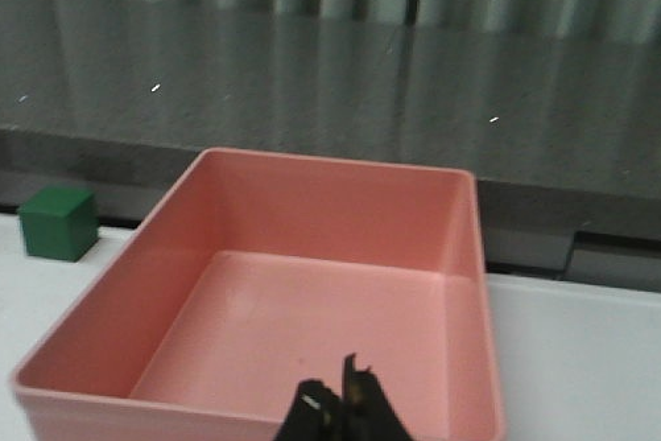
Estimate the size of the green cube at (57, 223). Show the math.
Actual span: about 6.6 cm
Endpoints: (57, 188), (57, 258)
Span in the image = 258 - 188 = 70 px
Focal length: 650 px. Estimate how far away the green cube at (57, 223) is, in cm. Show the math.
Depth = focal length * actual span / span in the image = 650 * 6.6 / 70 = 61.3 cm
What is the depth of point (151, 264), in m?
0.468
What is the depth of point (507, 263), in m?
0.614
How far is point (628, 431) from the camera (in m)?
0.444
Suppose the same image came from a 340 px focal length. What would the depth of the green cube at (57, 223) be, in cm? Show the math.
Depth = focal length * actual span / span in the image = 340 * 6.6 / 70 = 32.1 cm
